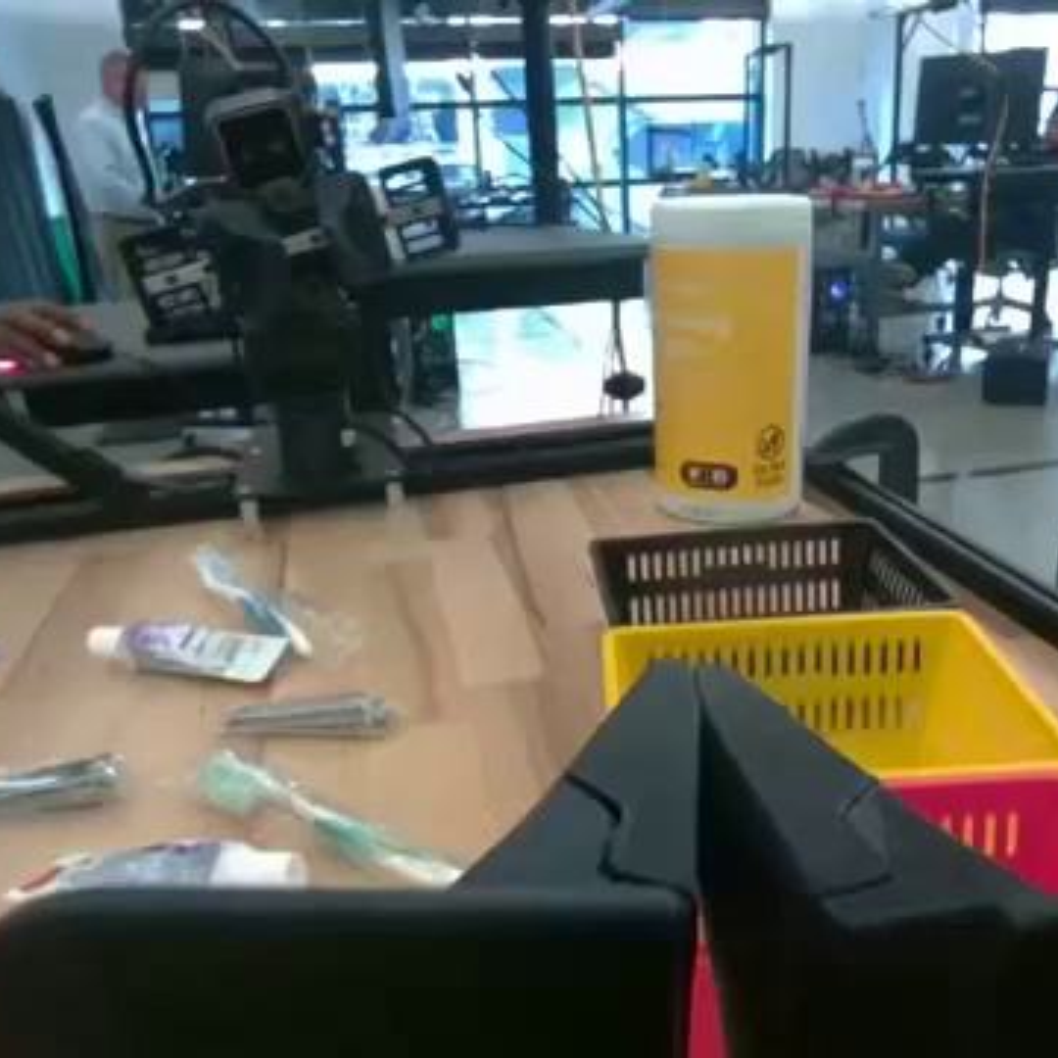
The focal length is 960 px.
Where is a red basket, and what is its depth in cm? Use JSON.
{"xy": [1035, 821], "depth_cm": 29.4}
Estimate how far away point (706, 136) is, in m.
4.403
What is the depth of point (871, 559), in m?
0.506
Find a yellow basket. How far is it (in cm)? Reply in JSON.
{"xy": [897, 680], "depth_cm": 40.5}
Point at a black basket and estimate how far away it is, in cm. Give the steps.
Pixel: (827, 568)
Opposite edges: (599, 582), (919, 562)
Apparent span = √((919 − 599)² + (582 − 562)²) = 321 px
True span ≈ 15.9 cm
Depth = focal length × true span ÷ apparent span = 960 × 15.9 ÷ 321 = 47.6 cm
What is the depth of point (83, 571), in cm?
61.9
